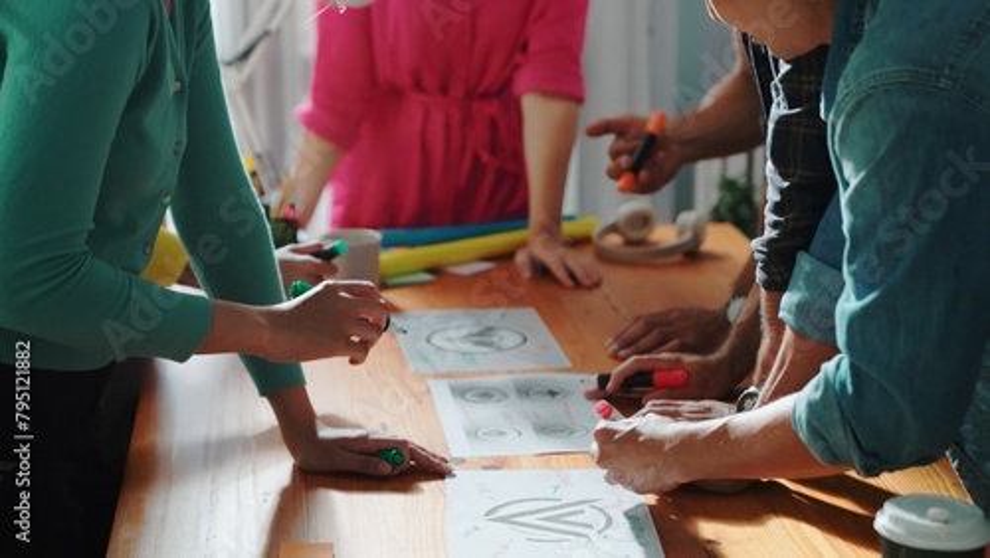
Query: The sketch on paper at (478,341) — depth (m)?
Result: Roughly 3.90 meters from the viewpoint.
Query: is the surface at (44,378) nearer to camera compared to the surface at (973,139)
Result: nope
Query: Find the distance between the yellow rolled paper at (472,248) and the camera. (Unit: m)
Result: Somewhere near 4.42 meters.
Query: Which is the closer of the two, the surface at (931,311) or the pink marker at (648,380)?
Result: the surface at (931,311)
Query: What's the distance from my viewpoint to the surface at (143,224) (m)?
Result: 3.27 meters from the camera.
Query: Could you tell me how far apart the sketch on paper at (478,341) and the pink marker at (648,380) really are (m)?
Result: 0.42 meters or so.
